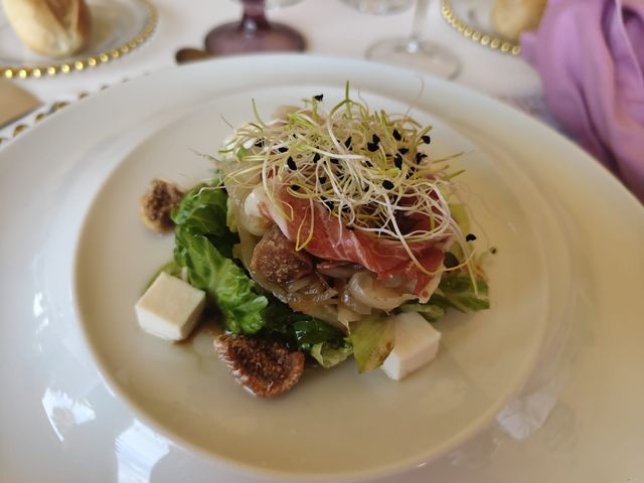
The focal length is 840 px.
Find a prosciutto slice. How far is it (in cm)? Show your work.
Pixel: (357, 245)
Edge pixels: (261, 206), (438, 275)
Apparent span = sqrt((438 - 261)**2 + (275 - 206)**2) = 190 px
True span ~ 6.9 cm
Depth = focal length * true span / apparent span = 840 * 6.9 / 190 = 30.5 cm
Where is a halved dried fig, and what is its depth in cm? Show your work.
Pixel: (261, 363)
Edge pixels: (214, 344), (299, 378)
Apparent span = sqrt((299 - 214)**2 + (378 - 344)**2) = 92 px
True span ~ 3.3 cm
Depth = focal length * true span / apparent span = 840 * 3.3 / 92 = 30.1 cm
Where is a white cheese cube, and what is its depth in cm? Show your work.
Pixel: (170, 308)
Edge pixels: (139, 321), (204, 292)
Apparent span = sqrt((204 - 139)**2 + (321 - 292)**2) = 71 px
True span ~ 2.7 cm
Depth = focal length * true span / apparent span = 840 * 2.7 / 71 = 31.9 cm
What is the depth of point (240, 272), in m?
0.322
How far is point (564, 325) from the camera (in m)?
0.318
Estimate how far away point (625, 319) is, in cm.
32.1
